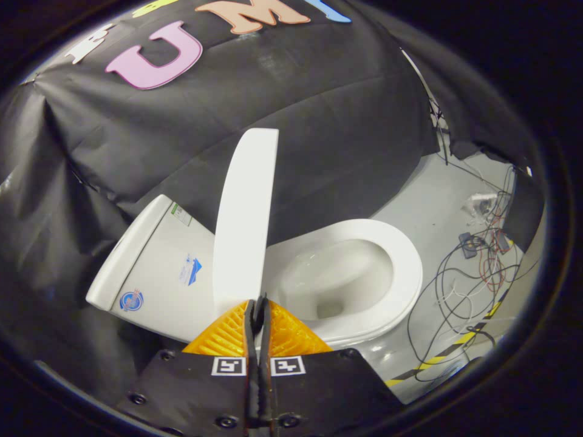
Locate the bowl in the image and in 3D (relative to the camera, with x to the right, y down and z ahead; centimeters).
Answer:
[335,279], at (13.1, 19.7, 53.8)

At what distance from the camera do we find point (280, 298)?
44.8cm

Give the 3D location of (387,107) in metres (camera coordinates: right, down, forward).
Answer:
(0.425, -0.533, 0.638)

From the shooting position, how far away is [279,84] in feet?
1.624

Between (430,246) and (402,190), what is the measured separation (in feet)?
1.455

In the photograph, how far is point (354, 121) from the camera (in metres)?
0.647

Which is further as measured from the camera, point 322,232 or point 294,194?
point 294,194

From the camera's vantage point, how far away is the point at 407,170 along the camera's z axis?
2.959 feet

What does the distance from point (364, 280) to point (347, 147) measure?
55.0cm

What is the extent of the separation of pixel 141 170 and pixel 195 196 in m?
0.225

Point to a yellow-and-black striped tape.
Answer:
[450, 349]

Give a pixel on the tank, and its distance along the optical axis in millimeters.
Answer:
(153, 267), 317 millimeters

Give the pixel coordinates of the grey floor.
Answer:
[432, 200]

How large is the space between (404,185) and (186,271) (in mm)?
1190

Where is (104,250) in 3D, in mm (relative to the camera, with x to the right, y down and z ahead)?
(-519, 99, 368)

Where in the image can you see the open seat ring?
(405,255)

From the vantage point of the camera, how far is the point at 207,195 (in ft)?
2.131

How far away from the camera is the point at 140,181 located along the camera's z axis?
0.523 metres

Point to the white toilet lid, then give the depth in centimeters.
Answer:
(244,218), 13.0 centimeters

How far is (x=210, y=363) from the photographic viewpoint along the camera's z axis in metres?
0.055

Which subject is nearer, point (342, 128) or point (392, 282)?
point (392, 282)

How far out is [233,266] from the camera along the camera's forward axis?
0.127m
